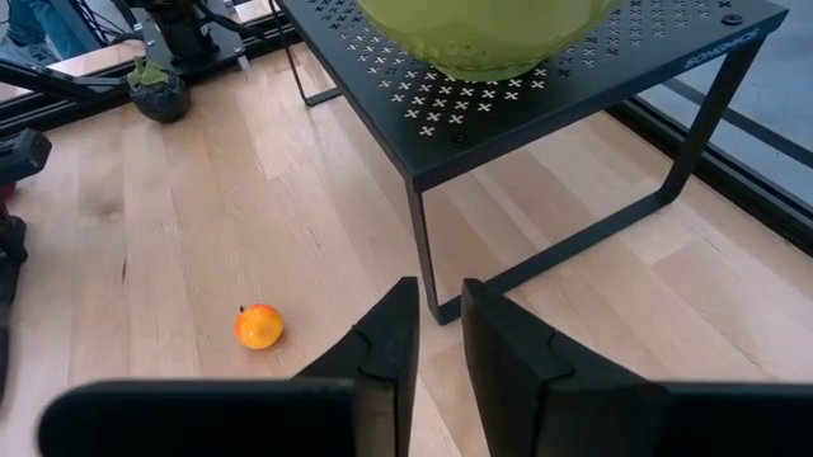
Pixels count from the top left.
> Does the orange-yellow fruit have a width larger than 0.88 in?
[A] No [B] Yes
[B]
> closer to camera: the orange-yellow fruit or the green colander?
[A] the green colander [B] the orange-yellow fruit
[A]
